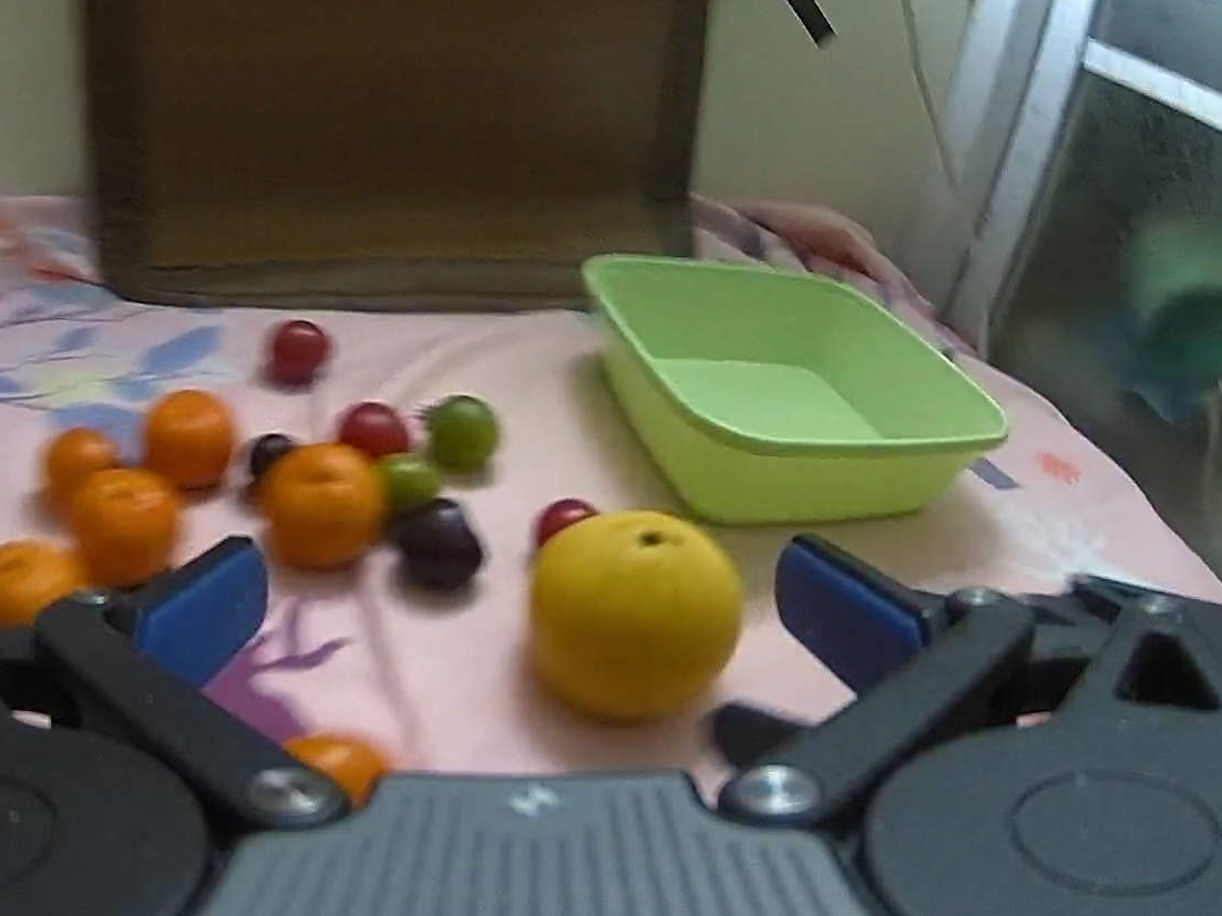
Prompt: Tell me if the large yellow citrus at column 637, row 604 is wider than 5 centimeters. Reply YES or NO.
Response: YES

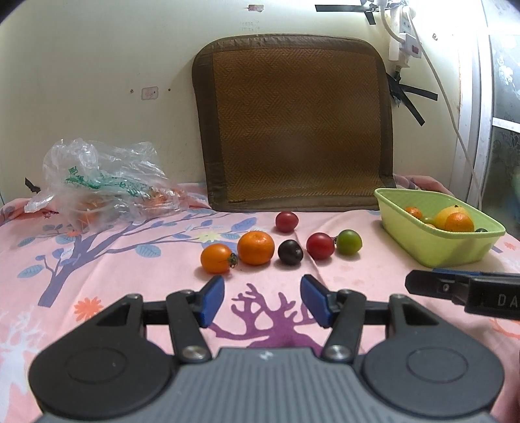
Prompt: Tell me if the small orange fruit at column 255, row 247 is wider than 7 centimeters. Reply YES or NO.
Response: NO

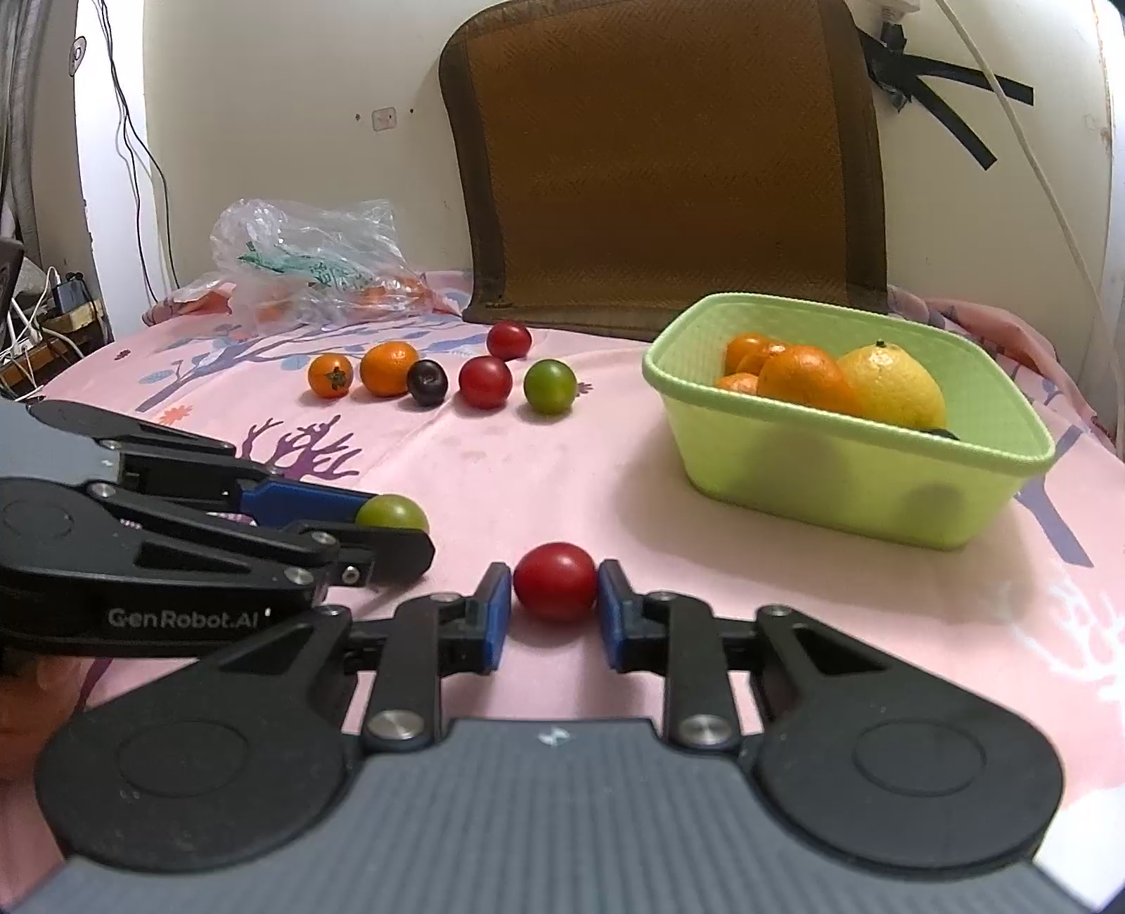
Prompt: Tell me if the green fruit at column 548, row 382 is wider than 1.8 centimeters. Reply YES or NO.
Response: YES

